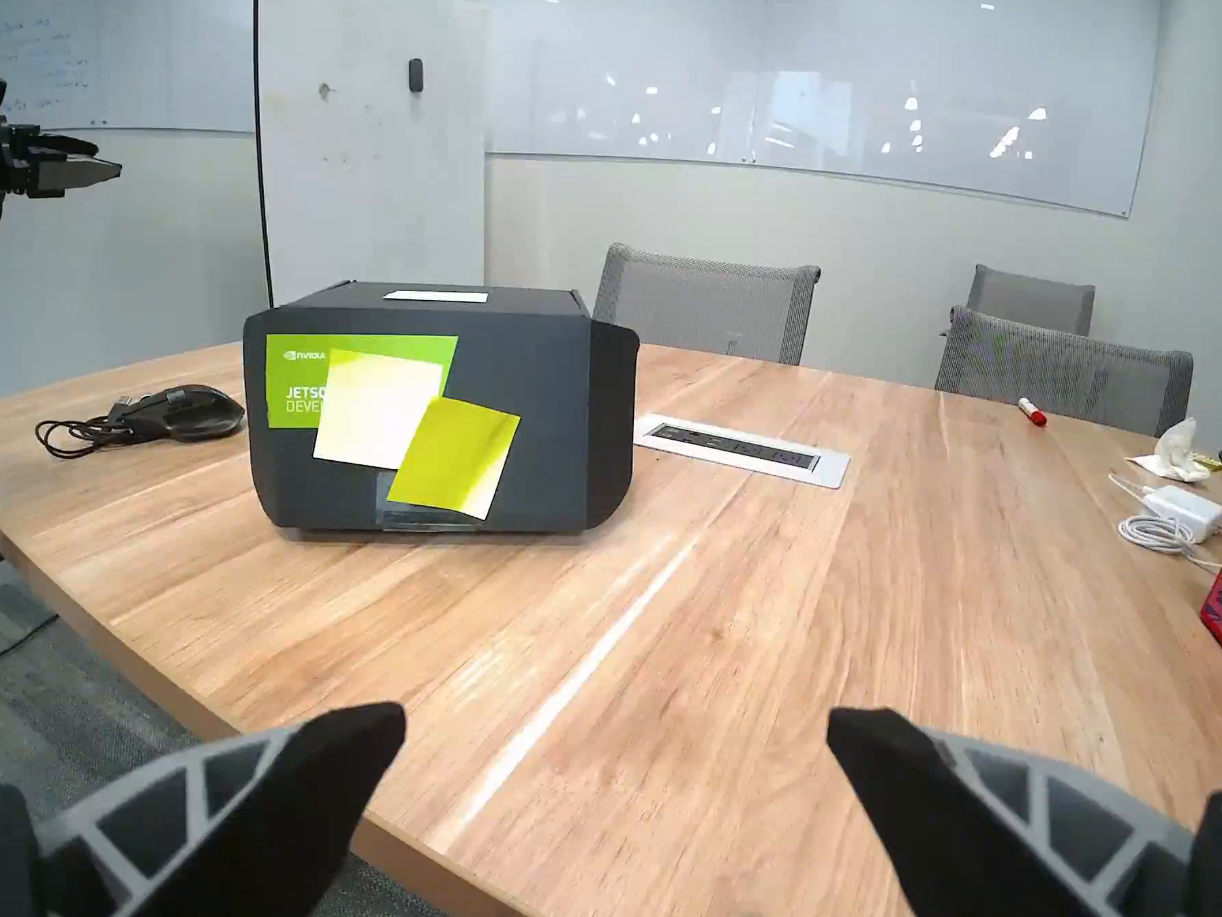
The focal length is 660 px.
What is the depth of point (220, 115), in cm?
206.8
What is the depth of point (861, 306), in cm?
267.2
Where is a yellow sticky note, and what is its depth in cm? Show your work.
Pixel: (462, 441)
Opposite edges: (437, 507), (472, 403)
Span in the image = √((472 − 437)² + (507 − 403)²) = 110 px
True span ≈ 7.6 cm
Depth = focal length × true span / span in the image = 660 × 7.6 / 110 = 45.6 cm
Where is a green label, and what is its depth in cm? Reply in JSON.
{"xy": [292, 356], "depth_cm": 43.6}
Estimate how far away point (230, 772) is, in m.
0.080
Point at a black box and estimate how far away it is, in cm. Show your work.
Pixel: (535, 361)
Opposite edges: (248, 405), (633, 407)
Span in the image = √((633 − 248)² + (407 − 405)²) = 385 px
True span ≈ 27.7 cm
Depth = focal length × true span / span in the image = 660 × 27.7 / 385 = 47.5 cm
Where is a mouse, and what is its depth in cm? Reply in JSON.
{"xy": [189, 412], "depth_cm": 63.3}
